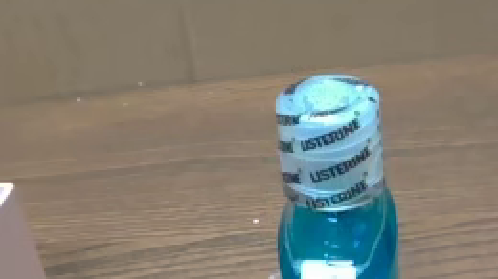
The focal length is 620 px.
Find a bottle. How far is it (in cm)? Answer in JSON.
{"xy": [338, 236], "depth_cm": 19.0}
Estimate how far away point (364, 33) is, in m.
0.601
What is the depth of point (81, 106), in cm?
63.5
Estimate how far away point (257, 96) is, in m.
0.592
